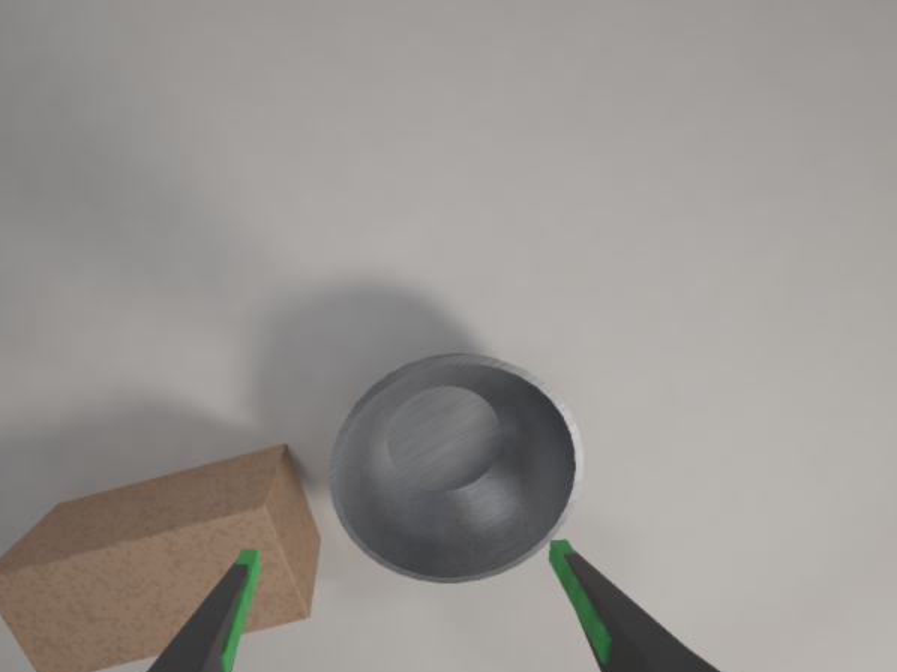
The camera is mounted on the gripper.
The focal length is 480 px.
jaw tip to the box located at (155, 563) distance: 4.0 in.
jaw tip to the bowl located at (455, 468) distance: 3.4 in.
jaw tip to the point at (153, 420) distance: 5.4 in.
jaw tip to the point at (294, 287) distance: 4.5 in.
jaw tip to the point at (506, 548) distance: 3.3 in.
